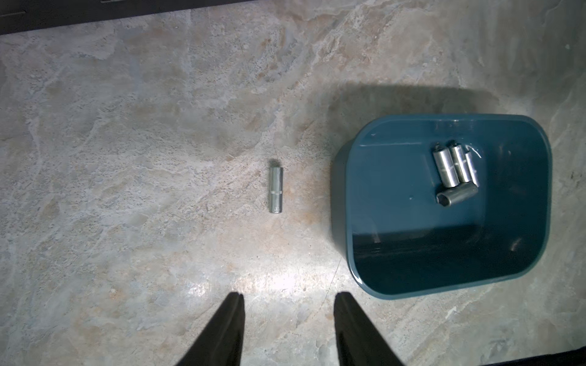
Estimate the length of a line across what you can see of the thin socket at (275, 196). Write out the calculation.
Physical span ≈ 4.7 cm
Endpoints: (275, 213), (276, 167)
Span in pixels = √((276 - 275)² + (213 - 167)²) = 46 px
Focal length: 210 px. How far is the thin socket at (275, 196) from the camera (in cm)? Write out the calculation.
Distance from the camera = focal length × physical span / span in pixels = 210 × 4.7 / 46 = 21.5 cm
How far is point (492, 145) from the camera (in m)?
0.263
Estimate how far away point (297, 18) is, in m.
0.231
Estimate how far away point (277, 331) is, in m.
0.244
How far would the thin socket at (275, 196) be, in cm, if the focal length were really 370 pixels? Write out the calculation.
Distance from the camera = focal length × physical span / span in pixels = 370 × 4.7 / 46 = 37.8 cm
